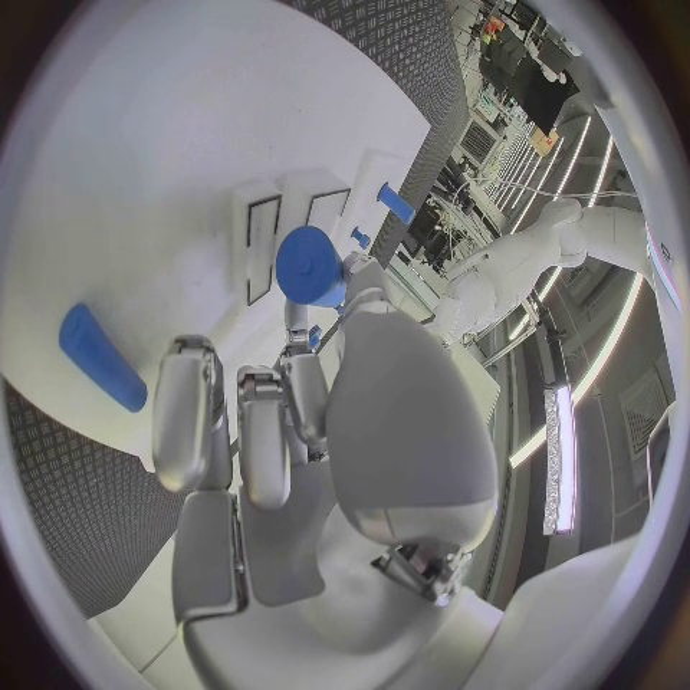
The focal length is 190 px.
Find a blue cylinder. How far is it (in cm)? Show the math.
Pixel: (398, 207)
Edges: (381, 189), (412, 220)
Apparent span = sqrt((412 - 381)^2 + (220 - 189)^2) = 44 px
Physical span ≈ 4.3 cm
Distance = focal length * physical span / apparent span = 190 * 4.3 / 44 = 18.6 cm
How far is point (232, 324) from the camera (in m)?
0.13
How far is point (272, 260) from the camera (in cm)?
10.6
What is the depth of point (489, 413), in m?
1.14
